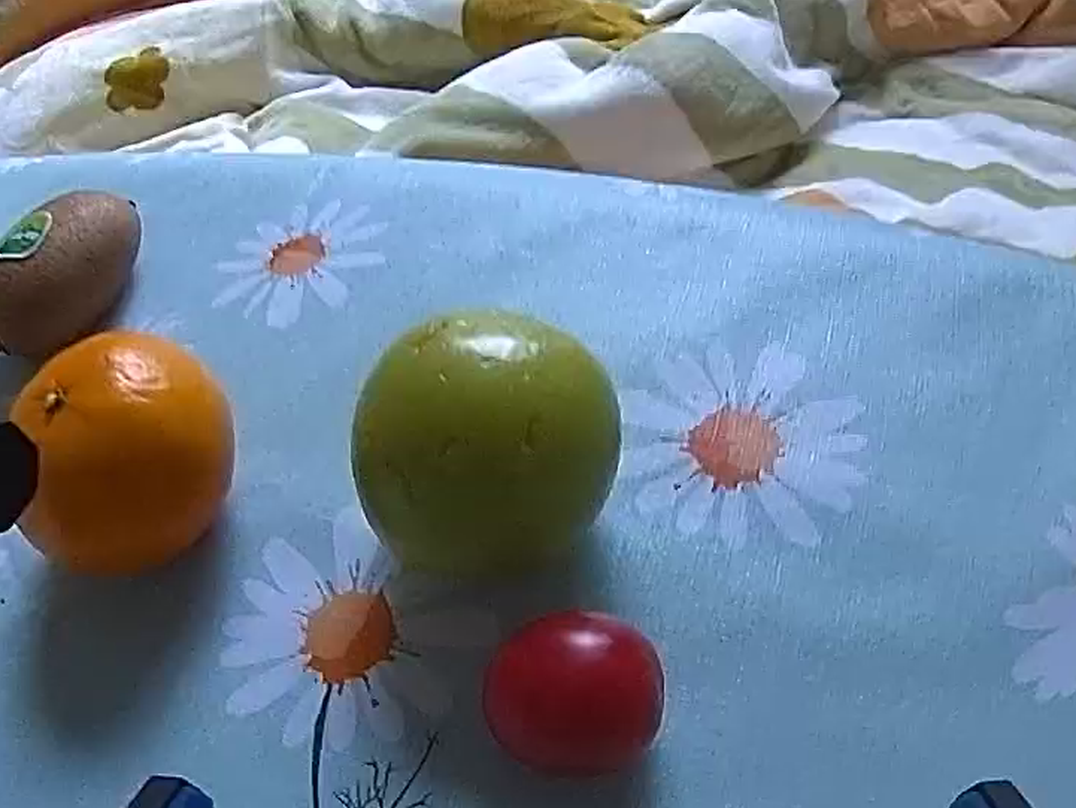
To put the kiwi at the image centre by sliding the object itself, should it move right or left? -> right
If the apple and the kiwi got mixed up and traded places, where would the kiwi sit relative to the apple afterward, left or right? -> right
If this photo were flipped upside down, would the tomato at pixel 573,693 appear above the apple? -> yes
